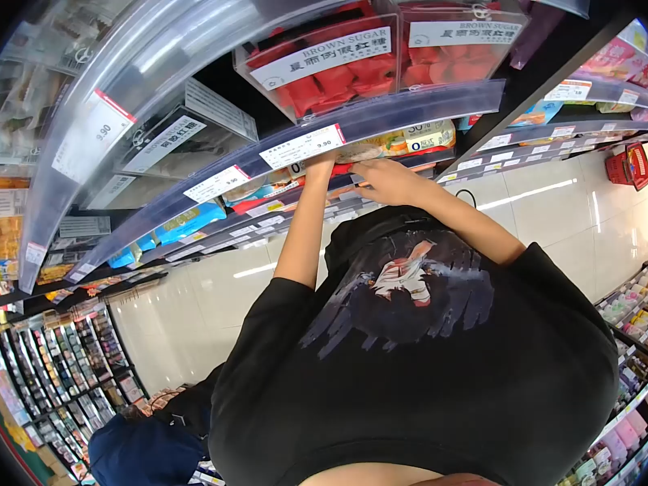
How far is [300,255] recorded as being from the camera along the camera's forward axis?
0.419 meters

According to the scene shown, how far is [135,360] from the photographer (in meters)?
2.057

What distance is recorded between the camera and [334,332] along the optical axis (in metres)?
0.247

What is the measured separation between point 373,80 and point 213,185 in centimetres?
23.5

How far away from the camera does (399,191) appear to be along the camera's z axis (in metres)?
0.401

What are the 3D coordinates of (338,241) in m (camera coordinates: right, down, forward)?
(0.031, -0.004, 0.526)

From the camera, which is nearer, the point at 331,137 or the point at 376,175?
the point at 331,137

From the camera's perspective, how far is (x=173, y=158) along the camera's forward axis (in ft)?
0.739

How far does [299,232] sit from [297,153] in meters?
0.163

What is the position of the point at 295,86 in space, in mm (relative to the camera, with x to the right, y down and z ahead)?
(-24, -128, 174)

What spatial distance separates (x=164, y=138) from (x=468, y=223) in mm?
413

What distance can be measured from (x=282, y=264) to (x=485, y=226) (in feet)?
1.133

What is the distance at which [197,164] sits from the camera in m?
0.258

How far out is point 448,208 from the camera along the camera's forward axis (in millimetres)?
364

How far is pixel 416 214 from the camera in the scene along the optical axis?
43.3 cm

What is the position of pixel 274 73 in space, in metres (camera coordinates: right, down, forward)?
(-0.036, -0.121, 0.146)

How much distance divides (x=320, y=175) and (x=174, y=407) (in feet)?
3.208

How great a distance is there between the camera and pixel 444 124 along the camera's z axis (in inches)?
14.55

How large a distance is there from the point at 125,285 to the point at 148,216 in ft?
4.882
